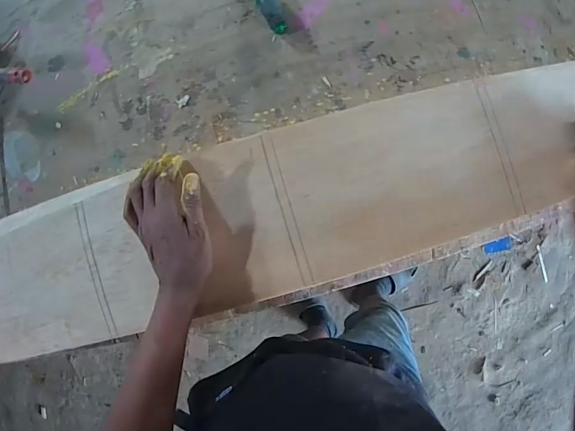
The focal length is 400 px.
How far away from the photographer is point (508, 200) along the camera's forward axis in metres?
0.452

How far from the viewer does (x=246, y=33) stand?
0.580 metres

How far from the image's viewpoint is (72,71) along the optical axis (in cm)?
61.0

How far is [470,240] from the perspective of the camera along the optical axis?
542mm

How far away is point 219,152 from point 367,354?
1.175 ft

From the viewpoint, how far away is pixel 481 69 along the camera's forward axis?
54.4 cm

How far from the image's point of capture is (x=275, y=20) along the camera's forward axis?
0.553 m

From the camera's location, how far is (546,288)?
131.3 cm

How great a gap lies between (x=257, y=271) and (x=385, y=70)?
1.149ft

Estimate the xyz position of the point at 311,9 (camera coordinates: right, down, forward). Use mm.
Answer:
(29, -331, 574)

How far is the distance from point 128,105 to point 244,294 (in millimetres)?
361

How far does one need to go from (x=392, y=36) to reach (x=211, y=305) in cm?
48.0

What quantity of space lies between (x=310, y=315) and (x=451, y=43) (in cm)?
104.4

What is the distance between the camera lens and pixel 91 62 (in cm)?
60.6

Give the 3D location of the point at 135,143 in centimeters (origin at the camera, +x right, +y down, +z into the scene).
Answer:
(-24.6, -11.2, 59.3)

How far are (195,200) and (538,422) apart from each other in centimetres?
167.3

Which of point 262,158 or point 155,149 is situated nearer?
point 262,158

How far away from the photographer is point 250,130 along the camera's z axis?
0.578m

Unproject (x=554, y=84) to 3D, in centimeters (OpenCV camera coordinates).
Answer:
(37.9, -19.3, 45.1)
